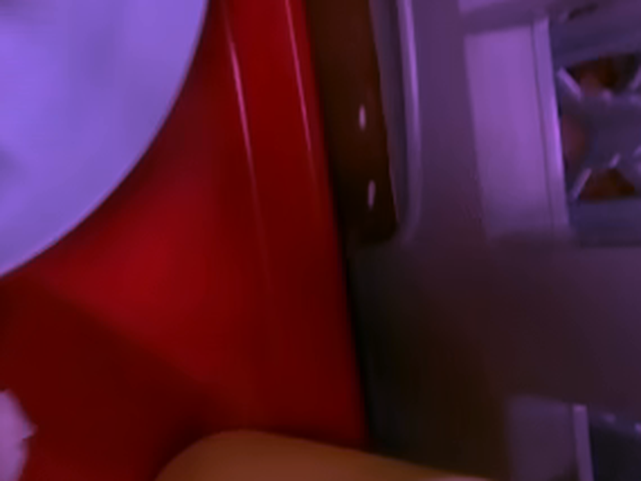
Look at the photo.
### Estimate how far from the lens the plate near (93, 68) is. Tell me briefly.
Around 0.176 meters.

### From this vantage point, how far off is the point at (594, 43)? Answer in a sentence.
Its depth is about 0.249 meters.

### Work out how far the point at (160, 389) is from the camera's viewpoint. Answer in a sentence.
It's 0.188 meters away.

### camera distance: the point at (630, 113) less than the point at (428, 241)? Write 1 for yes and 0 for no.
0

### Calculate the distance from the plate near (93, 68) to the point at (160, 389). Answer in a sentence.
They're about 0.084 meters apart.

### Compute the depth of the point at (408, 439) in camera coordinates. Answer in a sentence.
The point at (408, 439) sits about 0.211 meters away.

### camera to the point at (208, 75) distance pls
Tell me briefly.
Roughly 0.195 meters from the viewpoint.

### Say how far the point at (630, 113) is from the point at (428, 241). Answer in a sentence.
My estimate is 0.098 meters.

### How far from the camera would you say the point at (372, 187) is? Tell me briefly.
0.215 meters, roughly.

